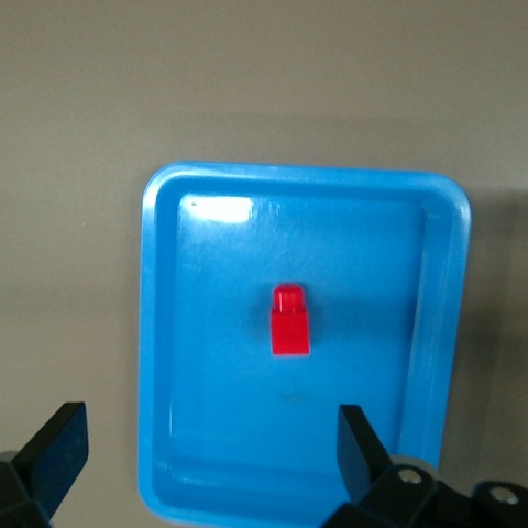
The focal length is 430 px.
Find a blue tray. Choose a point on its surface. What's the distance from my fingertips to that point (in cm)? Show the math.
Where the fingertips would meet: at (212, 429), depth ~ 16.4 cm
Blue tray: at (237, 442), depth ~ 40.9 cm
Ahead = object depth - fingertip depth = 40.9 - 16.4 = 24.5 cm
Right of the fingertips ~ 0.9 cm
Down from the fingertips ~ 10.5 cm
Total distance = sqrt(ahead**2 + right**2 + down**2) = sqrt(24.5**2 + 0.9**2 + 10.5**2) = 26.7 cm
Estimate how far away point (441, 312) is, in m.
0.34
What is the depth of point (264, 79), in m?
0.35
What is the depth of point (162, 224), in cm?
36.3
